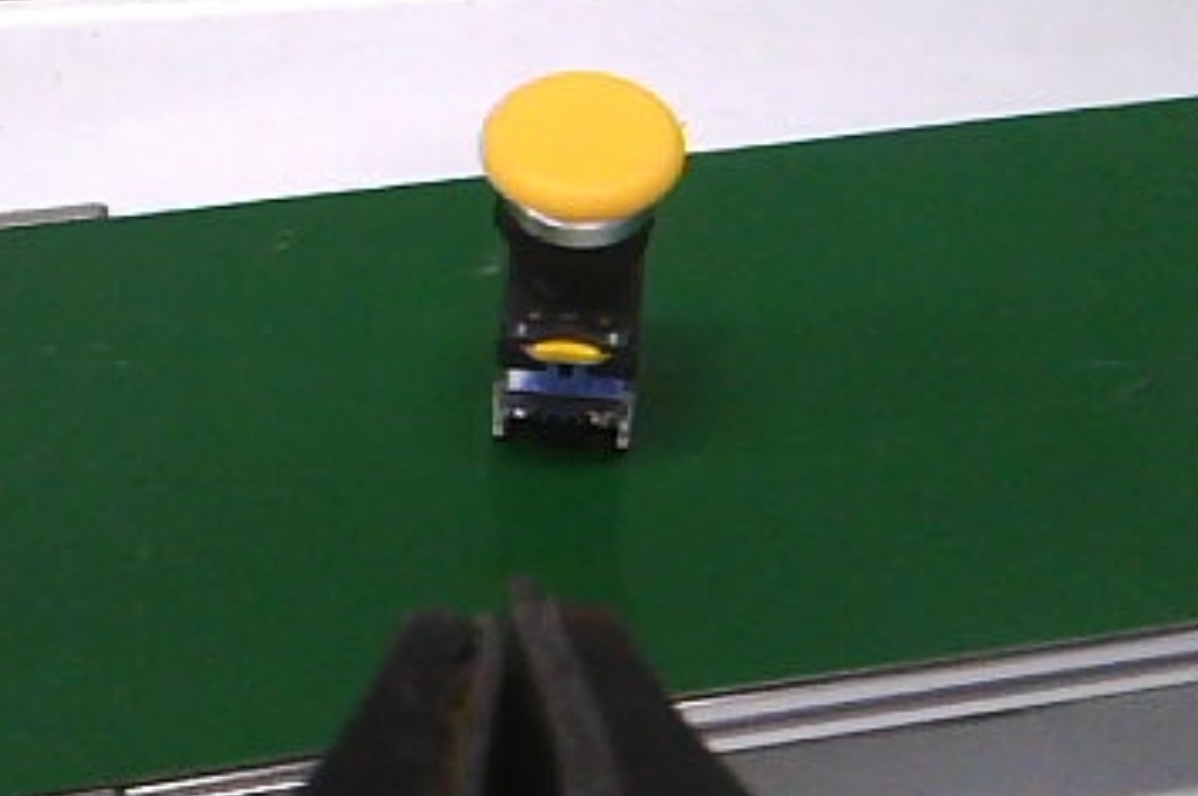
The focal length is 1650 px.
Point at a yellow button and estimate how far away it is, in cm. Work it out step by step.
Position in the image: (585, 146)
Endpoints: (484, 146), (683, 146)
Apparent span = 683 - 484 = 199 px
True span ≈ 3.5 cm
Distance from the camera = focal length × true span / apparent span = 1650 × 3.5 / 199 = 29.0 cm
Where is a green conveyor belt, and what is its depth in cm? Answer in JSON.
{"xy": [106, 497], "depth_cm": 34.0}
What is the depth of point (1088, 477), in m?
0.346
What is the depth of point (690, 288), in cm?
38.1
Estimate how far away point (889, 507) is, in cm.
34.0
